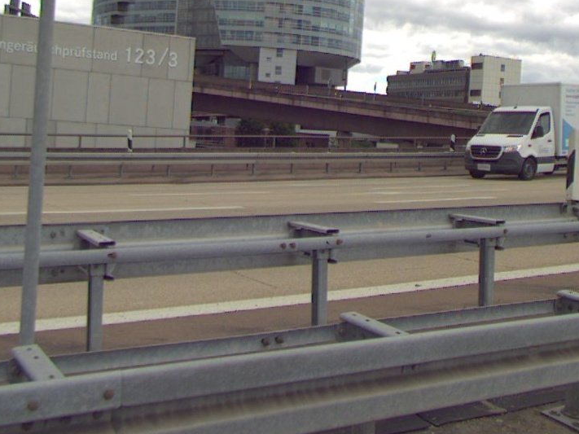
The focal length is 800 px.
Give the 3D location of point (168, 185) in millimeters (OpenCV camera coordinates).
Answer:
(-2591, -678, 17327)

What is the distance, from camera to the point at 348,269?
701 cm

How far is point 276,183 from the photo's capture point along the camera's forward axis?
18.4m

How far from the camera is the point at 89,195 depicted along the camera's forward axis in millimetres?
13971

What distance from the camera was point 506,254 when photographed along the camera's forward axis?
8056mm

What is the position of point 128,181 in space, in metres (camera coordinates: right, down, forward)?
(-3.69, -0.79, 18.41)

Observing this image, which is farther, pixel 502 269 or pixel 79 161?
pixel 79 161

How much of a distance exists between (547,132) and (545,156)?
74cm

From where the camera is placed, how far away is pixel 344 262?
7401 mm

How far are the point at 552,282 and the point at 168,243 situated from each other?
3342mm

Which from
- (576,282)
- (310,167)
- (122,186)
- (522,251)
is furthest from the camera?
(310,167)

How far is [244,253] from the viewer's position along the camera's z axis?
4.96 m

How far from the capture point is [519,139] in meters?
24.3

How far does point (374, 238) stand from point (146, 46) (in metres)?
69.8

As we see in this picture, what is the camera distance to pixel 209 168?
22447mm

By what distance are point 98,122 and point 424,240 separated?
68.4 meters

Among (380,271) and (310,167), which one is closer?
(380,271)

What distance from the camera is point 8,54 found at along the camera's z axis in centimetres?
6696

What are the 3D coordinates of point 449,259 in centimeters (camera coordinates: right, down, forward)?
(151, 38, 767)

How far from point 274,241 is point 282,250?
450mm

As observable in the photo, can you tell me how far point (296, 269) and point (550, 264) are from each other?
92.0 inches

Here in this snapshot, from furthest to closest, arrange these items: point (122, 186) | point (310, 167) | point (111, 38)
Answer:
point (111, 38)
point (310, 167)
point (122, 186)

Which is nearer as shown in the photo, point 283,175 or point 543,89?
point 283,175
